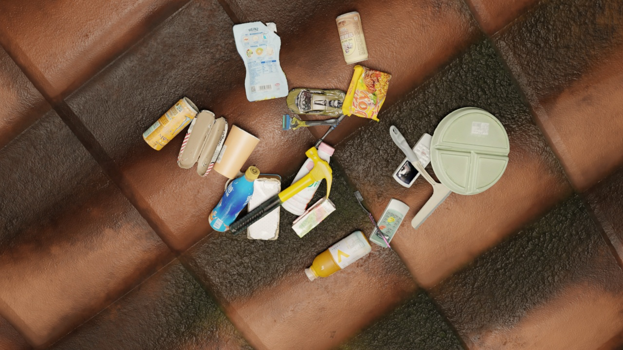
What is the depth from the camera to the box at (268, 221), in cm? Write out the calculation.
Opposite edges: (265, 174), (262, 239)
Physical span parallel to the image plane ≈ 17.3 cm
Span in the image = √((265 − 262)² + (239 − 174)²) = 65 px
Focal length ≈ 450 px
Depth = focal length × physical span ÷ span in the image = 450 × 17.3 ÷ 65 = 119.8 cm
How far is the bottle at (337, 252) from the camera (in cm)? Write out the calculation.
Opposite edges: (306, 275), (367, 238)
Physical span parallel to the image plane ≈ 19.1 cm
Span in the image = √((367 − 306)² + (275 − 238)²) = 71 px
Depth = focal length × physical span ÷ span in the image = 450 × 19.1 ÷ 71 = 121.1 cm
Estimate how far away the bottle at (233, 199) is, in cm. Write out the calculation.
Opposite edges: (254, 166), (215, 230)
Physical span parallel to the image plane ≈ 18.9 cm
Span in the image = √((254 − 215)² + (230 − 166)²) = 75 px
Depth = focal length × physical span ÷ span in the image = 450 × 18.9 ÷ 75 = 113.4 cm
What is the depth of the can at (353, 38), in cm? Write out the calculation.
Opposite edges: (346, 13), (357, 62)
Physical span parallel to the image plane ≈ 12.3 cm
Span in the image = √((357 − 346)² + (62 − 13)²) = 50 px
Depth = focal length × physical span ÷ span in the image = 450 × 12.3 ÷ 50 = 110.7 cm
